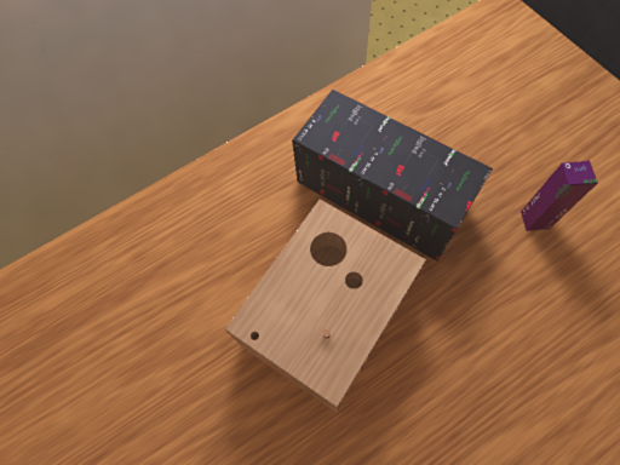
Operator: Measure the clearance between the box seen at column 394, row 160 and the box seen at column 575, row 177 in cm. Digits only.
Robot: 5.3
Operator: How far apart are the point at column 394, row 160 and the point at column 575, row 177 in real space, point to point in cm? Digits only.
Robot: 15.3
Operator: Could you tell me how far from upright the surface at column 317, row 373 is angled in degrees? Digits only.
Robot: 90
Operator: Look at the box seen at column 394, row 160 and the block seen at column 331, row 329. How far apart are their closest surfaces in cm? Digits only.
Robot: 3.6
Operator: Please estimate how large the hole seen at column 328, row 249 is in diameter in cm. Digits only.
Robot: 3.2
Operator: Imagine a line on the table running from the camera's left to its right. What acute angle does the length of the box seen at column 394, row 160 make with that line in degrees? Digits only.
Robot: 34
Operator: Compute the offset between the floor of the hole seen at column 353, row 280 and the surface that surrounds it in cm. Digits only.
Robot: 1.8
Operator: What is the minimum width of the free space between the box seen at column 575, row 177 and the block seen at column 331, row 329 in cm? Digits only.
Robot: 13.4
